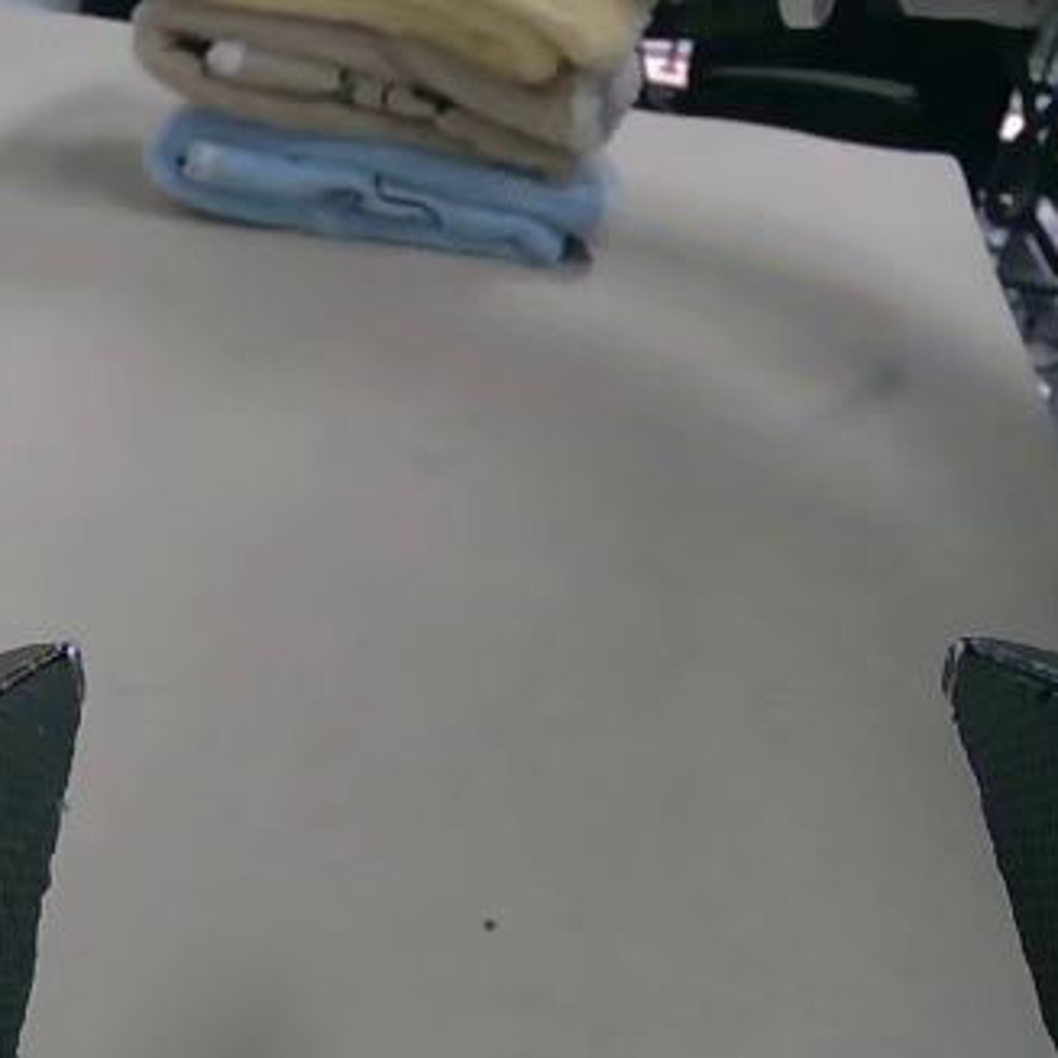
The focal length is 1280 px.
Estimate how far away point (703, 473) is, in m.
0.333
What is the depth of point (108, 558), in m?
0.273
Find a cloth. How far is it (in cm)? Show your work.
Pixel: (312, 76)
Opposite edges: (136, 56), (620, 118)
Apparent span = √((620 − 136)² + (118 − 56)²) = 488 px
Actual span ≈ 16.8 cm
Distance from the camera = focal length × actual span / apparent span = 1280 × 16.8 / 488 = 44.1 cm
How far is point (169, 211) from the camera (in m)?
0.461
